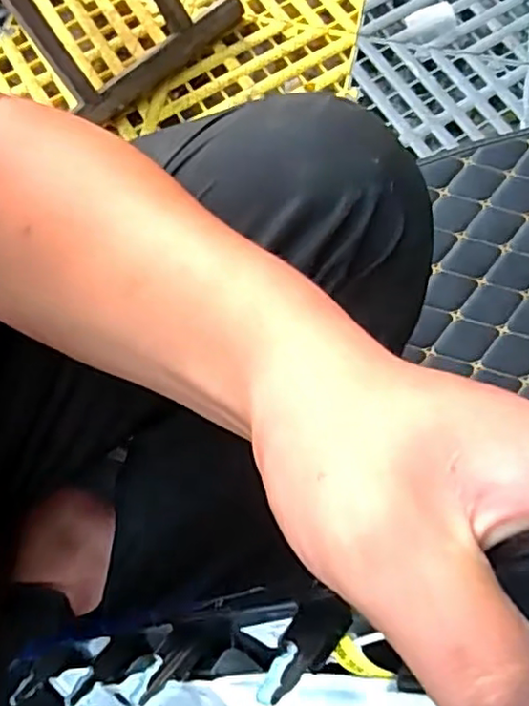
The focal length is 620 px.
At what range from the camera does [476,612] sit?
0.132 meters

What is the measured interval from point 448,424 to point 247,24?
26.21 inches

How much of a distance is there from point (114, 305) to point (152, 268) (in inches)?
0.91

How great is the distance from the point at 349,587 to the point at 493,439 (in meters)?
0.045

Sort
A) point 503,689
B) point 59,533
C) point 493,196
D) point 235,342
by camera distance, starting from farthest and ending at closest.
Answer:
point 493,196, point 59,533, point 235,342, point 503,689

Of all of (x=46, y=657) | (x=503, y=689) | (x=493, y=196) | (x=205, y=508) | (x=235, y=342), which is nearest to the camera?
(x=503, y=689)

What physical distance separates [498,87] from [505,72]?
0.021 m

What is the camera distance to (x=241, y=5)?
26.39 inches

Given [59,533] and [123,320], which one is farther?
[59,533]

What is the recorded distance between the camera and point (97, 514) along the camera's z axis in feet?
1.543

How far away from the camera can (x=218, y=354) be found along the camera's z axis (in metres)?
0.200

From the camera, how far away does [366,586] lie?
13.8cm

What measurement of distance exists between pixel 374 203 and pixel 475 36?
526mm

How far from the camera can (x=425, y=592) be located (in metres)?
0.132

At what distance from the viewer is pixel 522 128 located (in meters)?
0.641

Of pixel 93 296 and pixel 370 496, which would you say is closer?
pixel 370 496

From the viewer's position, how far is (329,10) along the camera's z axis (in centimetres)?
69.0

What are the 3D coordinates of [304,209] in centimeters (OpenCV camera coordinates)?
(1.8, -6.6, 27.6)

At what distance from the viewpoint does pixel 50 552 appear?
0.459 m

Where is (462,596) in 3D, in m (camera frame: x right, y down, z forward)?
(0.040, 0.048, 0.132)

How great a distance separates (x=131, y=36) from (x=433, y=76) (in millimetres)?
351

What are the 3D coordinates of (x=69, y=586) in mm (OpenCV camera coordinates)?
(-133, 155, 448)

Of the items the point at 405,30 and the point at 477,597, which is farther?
the point at 405,30
